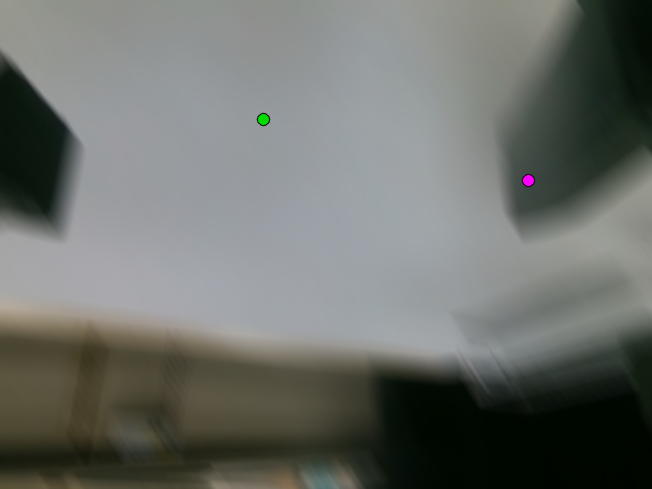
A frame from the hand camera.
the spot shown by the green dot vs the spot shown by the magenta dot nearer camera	spot shown by the magenta dot
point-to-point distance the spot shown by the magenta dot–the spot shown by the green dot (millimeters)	153
